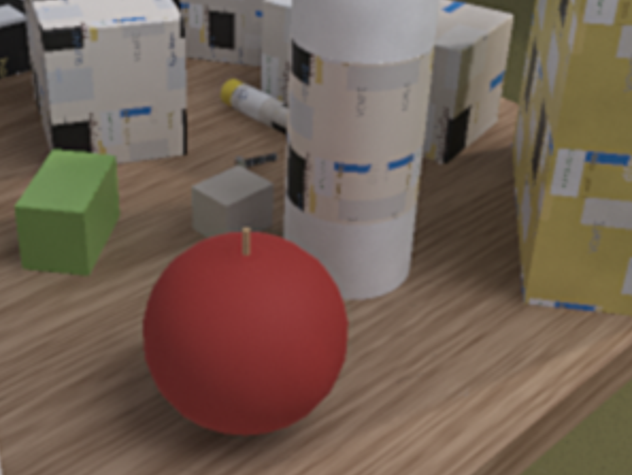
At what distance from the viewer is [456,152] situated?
0.584 metres

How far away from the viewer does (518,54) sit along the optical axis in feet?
7.749

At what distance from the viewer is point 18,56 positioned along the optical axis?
650 mm

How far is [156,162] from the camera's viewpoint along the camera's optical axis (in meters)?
0.567

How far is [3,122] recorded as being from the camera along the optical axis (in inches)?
23.61

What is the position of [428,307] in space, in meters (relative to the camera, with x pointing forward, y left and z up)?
(0.466, -0.050, -0.031)

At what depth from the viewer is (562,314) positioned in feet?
1.532

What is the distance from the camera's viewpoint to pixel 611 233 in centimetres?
44.6

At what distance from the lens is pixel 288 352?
0.354 meters

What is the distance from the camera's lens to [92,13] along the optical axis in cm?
53.2
